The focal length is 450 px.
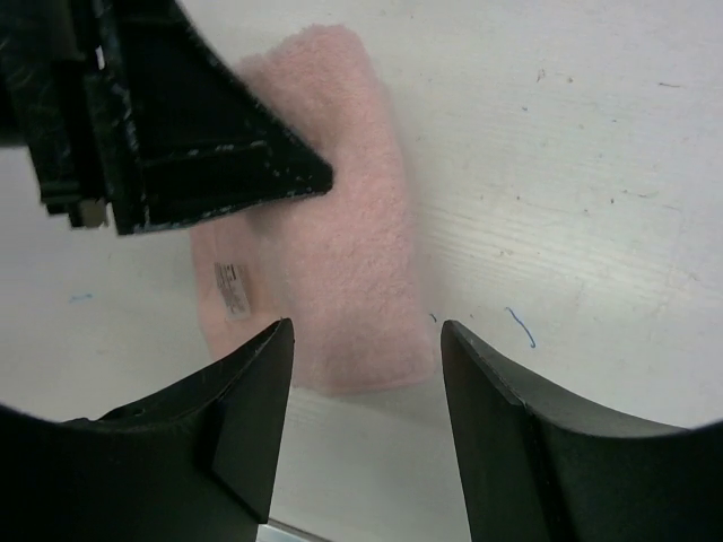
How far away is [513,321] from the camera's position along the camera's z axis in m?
0.23

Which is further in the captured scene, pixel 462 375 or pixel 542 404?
pixel 462 375

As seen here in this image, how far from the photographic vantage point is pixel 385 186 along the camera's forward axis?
0.19 meters

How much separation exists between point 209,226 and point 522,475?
0.686 feet

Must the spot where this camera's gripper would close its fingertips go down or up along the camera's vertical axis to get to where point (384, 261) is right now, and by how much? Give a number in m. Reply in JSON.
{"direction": "up", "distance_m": 0.025}

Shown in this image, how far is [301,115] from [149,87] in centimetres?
7.5

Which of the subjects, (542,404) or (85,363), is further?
(85,363)

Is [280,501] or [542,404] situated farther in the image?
[280,501]

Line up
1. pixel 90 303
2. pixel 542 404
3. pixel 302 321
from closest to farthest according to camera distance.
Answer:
pixel 542 404 < pixel 302 321 < pixel 90 303

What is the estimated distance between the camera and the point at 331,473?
235mm

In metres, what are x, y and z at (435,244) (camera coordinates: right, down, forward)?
(0.034, -0.018, 0.236)

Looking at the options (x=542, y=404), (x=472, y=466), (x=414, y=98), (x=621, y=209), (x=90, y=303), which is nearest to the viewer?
(x=542, y=404)

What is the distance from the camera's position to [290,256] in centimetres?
18.7

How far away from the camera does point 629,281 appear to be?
21.8cm

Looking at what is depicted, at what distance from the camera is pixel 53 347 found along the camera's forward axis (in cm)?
27.0

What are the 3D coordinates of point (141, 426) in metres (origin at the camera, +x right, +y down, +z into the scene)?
(-0.032, 0.020, 0.061)

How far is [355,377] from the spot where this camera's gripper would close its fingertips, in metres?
0.04

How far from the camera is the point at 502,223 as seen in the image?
0.23 m

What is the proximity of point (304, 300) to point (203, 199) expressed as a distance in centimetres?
5.6

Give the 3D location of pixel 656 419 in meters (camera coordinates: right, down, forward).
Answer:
(0.137, 0.068, 0.210)

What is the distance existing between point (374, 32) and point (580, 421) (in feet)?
0.82

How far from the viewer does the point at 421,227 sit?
23.8cm

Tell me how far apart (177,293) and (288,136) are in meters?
0.14

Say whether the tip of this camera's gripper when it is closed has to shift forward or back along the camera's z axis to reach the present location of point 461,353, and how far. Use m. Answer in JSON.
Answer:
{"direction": "back", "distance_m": 0.032}

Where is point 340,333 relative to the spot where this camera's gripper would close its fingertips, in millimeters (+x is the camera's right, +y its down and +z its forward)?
(-11, 5, 35)

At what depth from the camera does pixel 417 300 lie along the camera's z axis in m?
0.19

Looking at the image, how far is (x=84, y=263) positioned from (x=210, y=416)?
0.820 feet
